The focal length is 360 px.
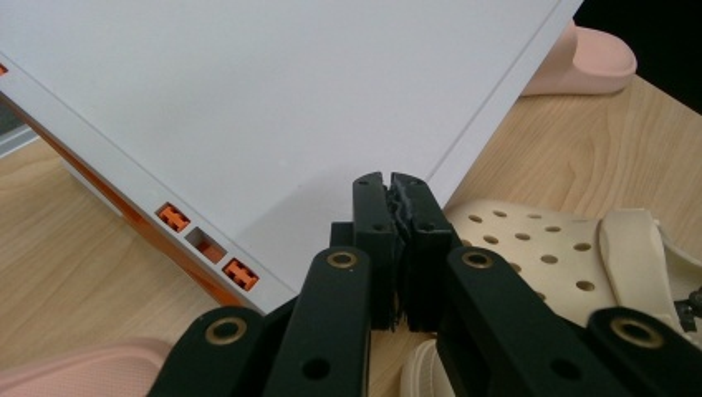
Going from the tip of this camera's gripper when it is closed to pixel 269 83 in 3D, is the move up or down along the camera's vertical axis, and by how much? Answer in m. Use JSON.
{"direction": "up", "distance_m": 0.050}

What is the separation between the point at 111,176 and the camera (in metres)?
0.11

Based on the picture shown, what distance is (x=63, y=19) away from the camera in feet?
0.43

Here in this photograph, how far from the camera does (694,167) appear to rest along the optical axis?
1.273 feet

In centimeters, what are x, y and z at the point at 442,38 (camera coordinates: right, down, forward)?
(4.0, -7.1, 15.8)

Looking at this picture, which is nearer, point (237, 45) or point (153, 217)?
point (153, 217)

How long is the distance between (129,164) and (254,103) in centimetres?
4.5

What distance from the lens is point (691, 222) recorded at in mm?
353

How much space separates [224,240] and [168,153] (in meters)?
0.04

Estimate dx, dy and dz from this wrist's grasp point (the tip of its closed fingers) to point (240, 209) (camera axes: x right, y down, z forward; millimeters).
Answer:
(-44, -4, -2)

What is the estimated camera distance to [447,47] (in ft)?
0.51

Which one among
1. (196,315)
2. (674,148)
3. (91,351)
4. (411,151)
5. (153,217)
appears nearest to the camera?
(153,217)

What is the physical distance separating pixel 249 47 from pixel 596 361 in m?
0.14

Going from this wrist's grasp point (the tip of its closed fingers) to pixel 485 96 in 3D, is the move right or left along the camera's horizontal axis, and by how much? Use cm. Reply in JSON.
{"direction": "right", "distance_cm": 4.6}

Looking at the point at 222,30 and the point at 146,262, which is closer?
the point at 222,30

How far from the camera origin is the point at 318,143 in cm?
12.7

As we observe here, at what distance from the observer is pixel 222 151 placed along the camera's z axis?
0.392 ft

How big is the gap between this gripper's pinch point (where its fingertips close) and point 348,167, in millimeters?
24

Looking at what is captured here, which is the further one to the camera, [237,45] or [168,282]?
[168,282]

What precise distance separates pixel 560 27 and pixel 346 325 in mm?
186

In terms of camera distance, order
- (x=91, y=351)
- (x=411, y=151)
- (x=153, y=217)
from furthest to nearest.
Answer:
(x=91, y=351) > (x=411, y=151) > (x=153, y=217)

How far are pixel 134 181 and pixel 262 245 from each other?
43 millimetres

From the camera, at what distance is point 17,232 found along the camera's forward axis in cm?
25.9

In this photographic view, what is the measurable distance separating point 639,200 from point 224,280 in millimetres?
413

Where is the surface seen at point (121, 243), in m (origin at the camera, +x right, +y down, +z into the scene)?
(-0.170, 0.034, 0.265)

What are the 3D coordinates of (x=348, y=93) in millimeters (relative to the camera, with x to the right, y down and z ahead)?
(-1, -40, 138)

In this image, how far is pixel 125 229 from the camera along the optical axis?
0.27 m
